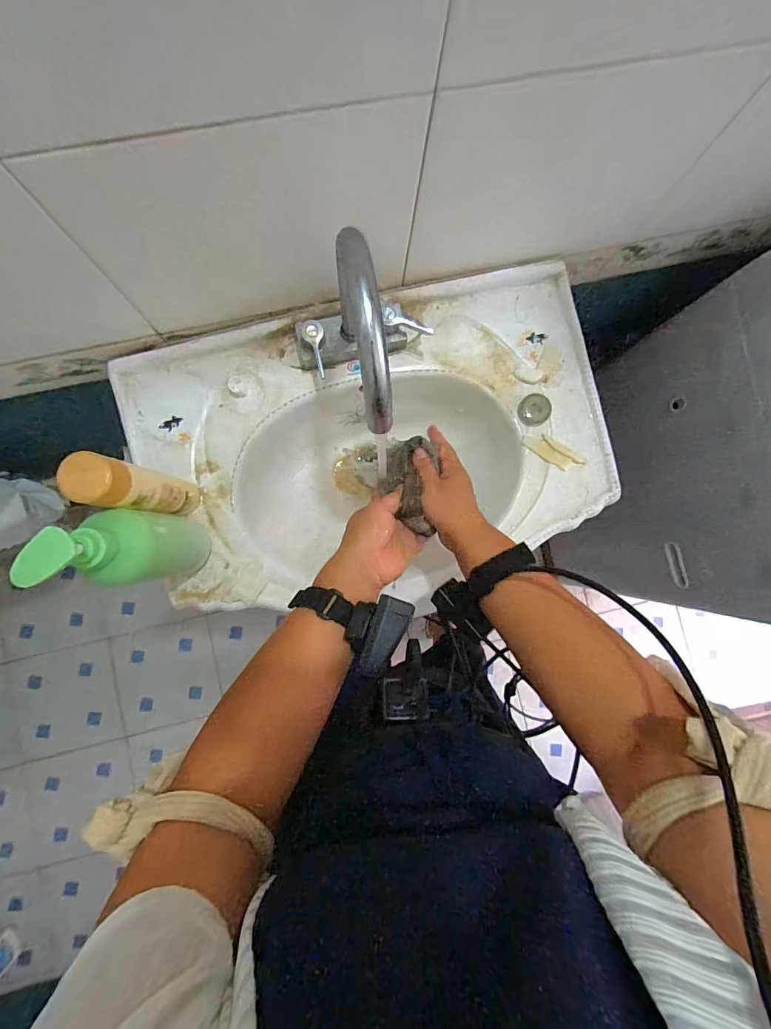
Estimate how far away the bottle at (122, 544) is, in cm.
44.8
